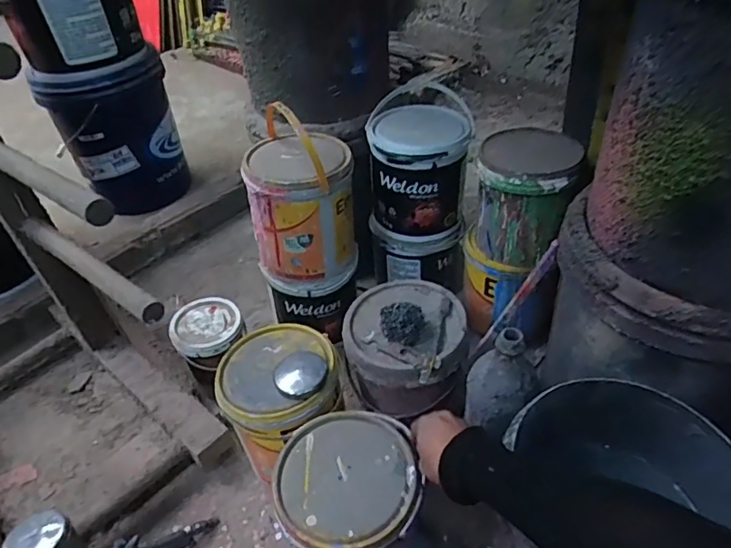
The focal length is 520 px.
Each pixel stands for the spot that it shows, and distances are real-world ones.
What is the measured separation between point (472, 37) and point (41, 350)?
1733mm

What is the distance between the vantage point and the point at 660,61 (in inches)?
18.02

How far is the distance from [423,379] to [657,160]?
0.388m

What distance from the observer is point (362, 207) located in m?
1.058

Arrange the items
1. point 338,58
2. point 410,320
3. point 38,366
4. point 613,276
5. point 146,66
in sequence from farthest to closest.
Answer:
point 146,66
point 38,366
point 338,58
point 410,320
point 613,276

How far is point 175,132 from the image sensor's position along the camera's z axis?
1.457 metres

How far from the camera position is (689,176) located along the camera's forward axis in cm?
48.0

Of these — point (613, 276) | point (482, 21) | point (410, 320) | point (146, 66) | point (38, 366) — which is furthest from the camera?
point (482, 21)

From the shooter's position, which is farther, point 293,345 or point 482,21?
point 482,21

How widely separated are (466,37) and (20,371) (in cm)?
178.4

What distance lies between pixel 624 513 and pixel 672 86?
13.95 inches

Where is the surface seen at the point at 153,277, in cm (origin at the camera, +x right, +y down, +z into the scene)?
(-53.4, 0.8, 131.9)

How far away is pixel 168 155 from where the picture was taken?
141.9 centimetres

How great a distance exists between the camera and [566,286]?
27.89 inches

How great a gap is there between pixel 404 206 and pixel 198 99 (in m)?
1.601

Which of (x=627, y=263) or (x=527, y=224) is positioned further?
(x=527, y=224)

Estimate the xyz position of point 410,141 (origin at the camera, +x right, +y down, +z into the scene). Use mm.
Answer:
(74, -219, 863)

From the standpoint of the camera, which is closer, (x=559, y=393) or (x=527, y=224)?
(x=559, y=393)

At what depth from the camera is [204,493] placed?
2.842 ft

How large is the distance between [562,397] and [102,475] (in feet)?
2.457

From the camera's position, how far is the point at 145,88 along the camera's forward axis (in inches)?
51.21

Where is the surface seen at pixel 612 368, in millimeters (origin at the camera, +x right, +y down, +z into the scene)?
(318, 122, 674)

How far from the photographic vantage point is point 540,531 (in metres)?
0.428
